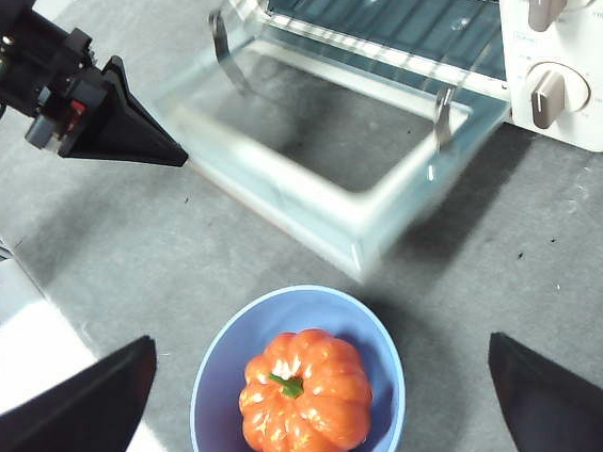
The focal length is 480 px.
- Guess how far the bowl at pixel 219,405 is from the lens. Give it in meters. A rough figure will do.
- 0.31 meters
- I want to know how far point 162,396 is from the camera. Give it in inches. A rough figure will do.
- 15 inches
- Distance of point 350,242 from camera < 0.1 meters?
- Nope
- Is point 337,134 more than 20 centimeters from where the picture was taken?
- Yep
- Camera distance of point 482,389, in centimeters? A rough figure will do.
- 29 centimeters
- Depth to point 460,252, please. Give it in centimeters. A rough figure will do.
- 33 centimeters
